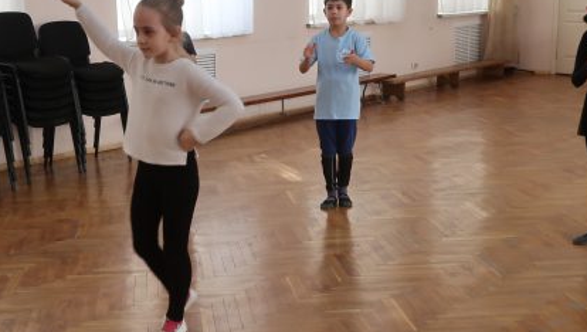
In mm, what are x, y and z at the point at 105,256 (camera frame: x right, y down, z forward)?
(-971, 465, 4504)

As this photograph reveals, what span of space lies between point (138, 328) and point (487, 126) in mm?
5542

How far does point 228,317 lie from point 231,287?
374mm

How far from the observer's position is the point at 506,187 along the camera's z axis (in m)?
5.98

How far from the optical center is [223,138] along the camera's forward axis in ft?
27.1

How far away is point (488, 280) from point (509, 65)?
9304mm

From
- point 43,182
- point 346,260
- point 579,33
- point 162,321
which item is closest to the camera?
point 162,321

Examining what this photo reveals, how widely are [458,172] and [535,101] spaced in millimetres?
3867

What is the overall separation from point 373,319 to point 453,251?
1072mm

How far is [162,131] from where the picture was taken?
10.0ft

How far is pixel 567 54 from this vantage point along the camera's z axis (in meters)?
12.3

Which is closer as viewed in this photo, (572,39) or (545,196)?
(545,196)

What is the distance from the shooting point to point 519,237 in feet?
15.9

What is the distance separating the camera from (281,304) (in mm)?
3828

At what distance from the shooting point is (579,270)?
429 centimetres

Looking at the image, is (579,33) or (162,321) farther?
(579,33)

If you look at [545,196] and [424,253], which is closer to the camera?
[424,253]

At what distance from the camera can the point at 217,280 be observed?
4.14 metres

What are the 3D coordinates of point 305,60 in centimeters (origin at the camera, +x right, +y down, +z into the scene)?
(6, -59, 506)

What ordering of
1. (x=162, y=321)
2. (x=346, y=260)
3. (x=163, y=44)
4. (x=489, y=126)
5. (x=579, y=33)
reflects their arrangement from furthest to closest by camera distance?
(x=579, y=33) > (x=489, y=126) > (x=346, y=260) > (x=162, y=321) > (x=163, y=44)

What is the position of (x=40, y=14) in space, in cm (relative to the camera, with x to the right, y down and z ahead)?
(-201, -121, 695)

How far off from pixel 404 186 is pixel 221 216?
4.55 ft

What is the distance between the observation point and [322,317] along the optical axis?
12.1 feet
